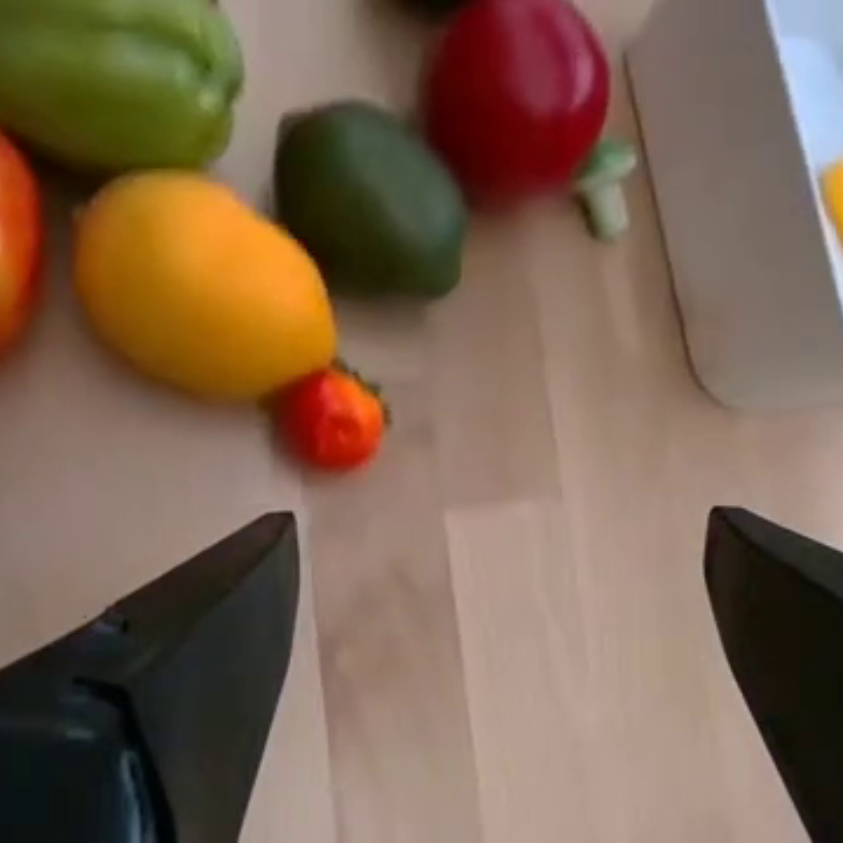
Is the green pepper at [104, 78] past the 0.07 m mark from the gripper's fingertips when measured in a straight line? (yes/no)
yes
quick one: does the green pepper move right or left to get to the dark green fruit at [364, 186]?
right
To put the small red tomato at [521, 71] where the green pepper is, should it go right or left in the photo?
left
